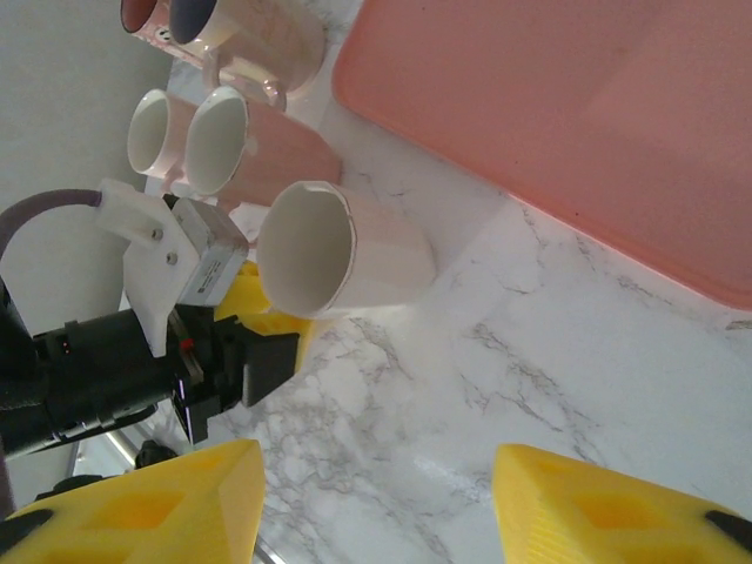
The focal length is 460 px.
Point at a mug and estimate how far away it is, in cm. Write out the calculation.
Position in the image: (337, 255)
Opposite edges: (258, 261), (419, 229)
Size in the image = √((419 - 258)² + (261 - 229)²) = 164 px
Actual size ≈ 11.4 cm
Distance = focal length · actual size / size in the image = 460 · 11.4 / 164 = 32.0 cm
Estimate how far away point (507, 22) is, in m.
0.327
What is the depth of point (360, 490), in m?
0.373
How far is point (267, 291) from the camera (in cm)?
29.1
